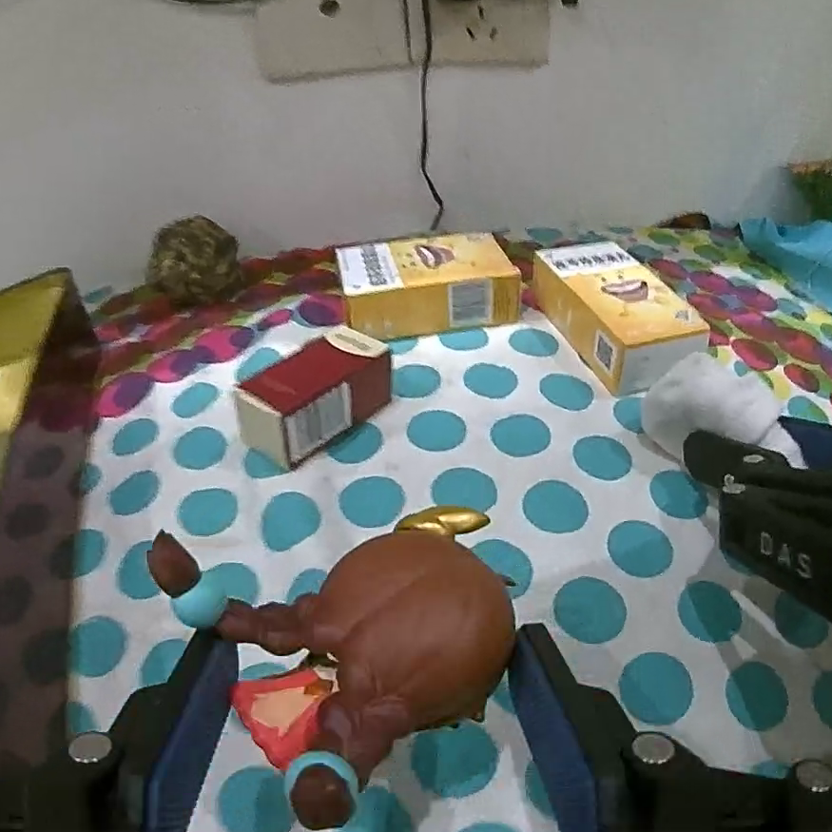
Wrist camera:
Q: Compared with the white cloth near <700, 392>, is the brown figurine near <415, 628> further right or left in the photo?
[1] left
[2] right
A: 1
Q: Compared to the white cloth near <700, 392>, does the red box near <324, 388> lie to the left or the right in this wrist-camera image?
[1] right
[2] left
A: 2
Q: From what you can see on screen, is the white cloth near <700, 392> up or down from the brown figurine?
[1] up
[2] down
A: 1
